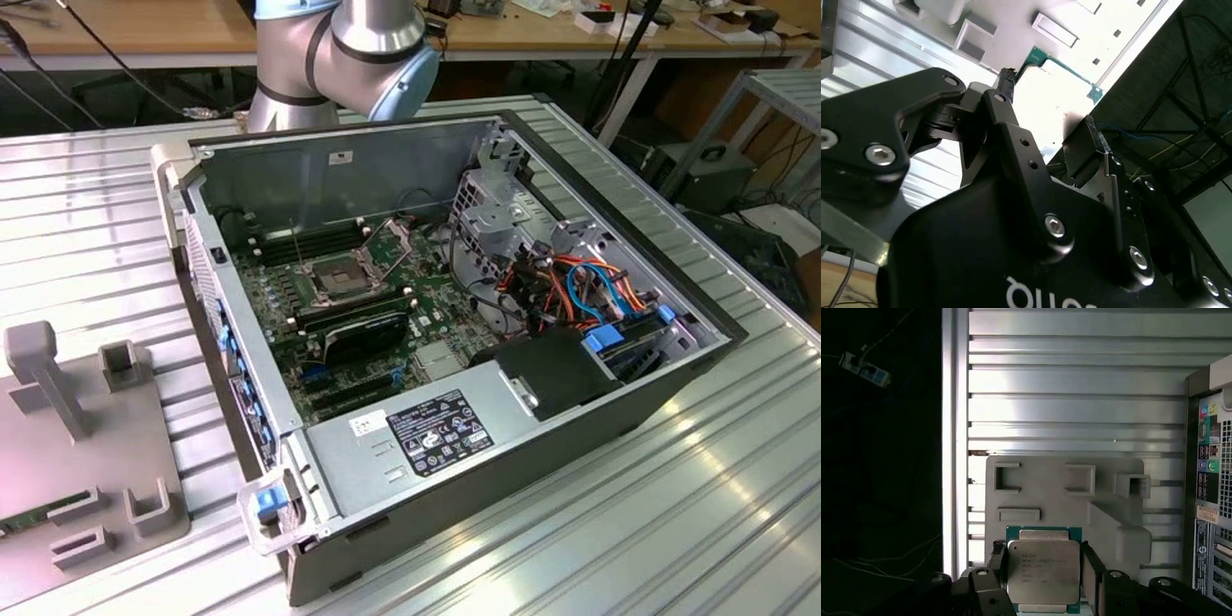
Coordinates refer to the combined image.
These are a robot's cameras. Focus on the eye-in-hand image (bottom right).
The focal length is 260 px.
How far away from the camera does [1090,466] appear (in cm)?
30.9

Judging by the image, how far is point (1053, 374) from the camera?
35.1cm

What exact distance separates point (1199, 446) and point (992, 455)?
10.87 inches

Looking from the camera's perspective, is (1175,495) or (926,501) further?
(926,501)

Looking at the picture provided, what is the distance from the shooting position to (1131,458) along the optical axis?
35.0cm

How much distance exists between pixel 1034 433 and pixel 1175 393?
203mm

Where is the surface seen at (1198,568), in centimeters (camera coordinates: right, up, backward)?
(23.5, -13.8, -34.2)

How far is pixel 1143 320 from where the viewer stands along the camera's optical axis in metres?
0.344

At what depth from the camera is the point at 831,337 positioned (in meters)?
1.171

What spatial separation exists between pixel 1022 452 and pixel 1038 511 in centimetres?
8.5

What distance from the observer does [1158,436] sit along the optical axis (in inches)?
13.87

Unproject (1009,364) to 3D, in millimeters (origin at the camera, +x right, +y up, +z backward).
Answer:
(-22, 142, -351)

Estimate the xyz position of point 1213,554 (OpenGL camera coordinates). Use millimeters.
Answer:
(248, -115, -331)

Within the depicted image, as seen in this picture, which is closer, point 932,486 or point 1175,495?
point 1175,495

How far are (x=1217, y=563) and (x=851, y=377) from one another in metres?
1.463

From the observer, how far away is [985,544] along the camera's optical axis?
1.169 feet

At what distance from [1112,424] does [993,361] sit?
187 millimetres

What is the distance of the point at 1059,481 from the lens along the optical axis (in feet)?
1.149

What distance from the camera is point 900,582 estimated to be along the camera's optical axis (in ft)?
4.007

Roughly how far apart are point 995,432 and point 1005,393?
5.6 cm

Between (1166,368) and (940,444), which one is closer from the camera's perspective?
(1166,368)
